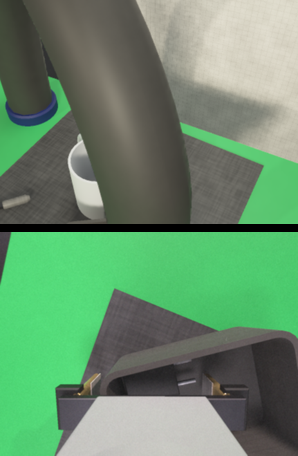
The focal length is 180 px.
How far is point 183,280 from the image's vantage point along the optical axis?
160mm

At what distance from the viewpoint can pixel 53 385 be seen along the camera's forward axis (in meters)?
0.175

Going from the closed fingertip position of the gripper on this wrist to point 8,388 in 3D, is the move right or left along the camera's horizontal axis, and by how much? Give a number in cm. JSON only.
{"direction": "left", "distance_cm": 14.1}

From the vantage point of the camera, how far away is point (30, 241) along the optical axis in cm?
15.6

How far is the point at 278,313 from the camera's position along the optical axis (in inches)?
6.44

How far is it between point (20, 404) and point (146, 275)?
17.5 cm

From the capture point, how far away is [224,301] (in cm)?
16.2

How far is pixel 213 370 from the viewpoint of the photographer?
16.6 cm

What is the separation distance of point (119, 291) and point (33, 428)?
0.162 metres

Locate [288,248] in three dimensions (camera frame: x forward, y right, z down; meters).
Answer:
(0.156, 0.121, -0.083)

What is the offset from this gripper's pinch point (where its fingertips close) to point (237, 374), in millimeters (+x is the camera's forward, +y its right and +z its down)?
(9, 80, -9)

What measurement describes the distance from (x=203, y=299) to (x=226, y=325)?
0.032 meters

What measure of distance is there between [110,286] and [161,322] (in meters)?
0.056

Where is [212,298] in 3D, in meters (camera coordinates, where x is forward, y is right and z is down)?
(0.162, 0.058, -0.042)

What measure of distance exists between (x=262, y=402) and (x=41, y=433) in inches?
8.66

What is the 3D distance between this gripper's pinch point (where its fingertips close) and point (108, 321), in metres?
0.070

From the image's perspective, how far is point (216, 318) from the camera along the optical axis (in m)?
0.165

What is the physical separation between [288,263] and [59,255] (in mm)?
202

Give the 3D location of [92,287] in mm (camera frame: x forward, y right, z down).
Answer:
(162, -52, -51)

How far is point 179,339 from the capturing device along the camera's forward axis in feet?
0.543

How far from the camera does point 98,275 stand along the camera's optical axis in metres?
0.160
